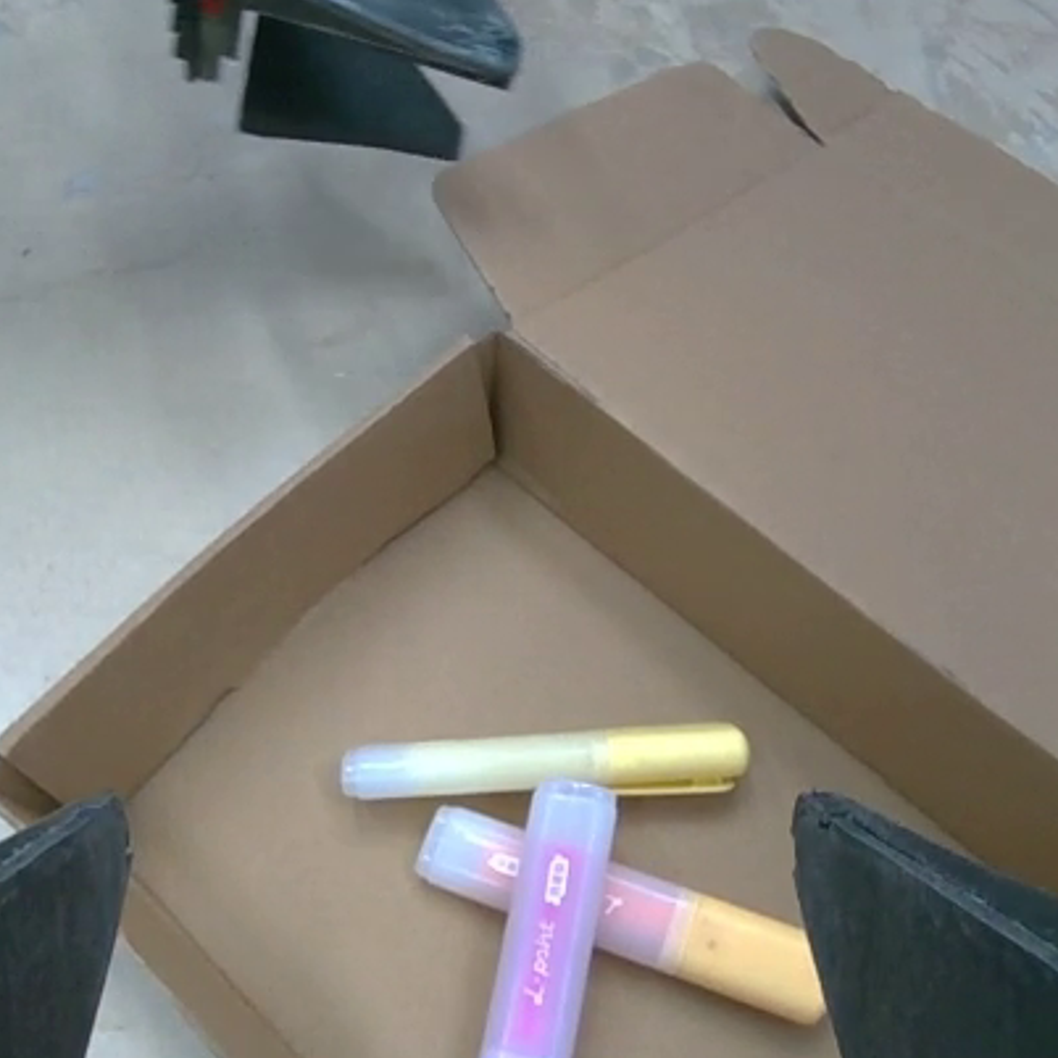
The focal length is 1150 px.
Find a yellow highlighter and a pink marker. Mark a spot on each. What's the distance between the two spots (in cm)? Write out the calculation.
Yellow highlighter: at (654, 761), depth ≈ 33.0 cm
Pink marker: at (567, 880), depth ≈ 30.9 cm
Difference across the image ≈ 3.9 cm
Depth difference = 33.0 - 30.9 = 2.1 cm
Distance = sqrt(difference across the image^2 + depth difference^2) = sqrt(3.9^2 + 2.1^2) = 4.4 cm
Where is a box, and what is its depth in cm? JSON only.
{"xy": [893, 480], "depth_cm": 33.4}
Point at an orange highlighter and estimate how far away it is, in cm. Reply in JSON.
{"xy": [667, 927], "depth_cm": 31.0}
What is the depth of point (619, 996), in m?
0.320
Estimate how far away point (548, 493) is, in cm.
38.4
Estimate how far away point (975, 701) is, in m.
0.297
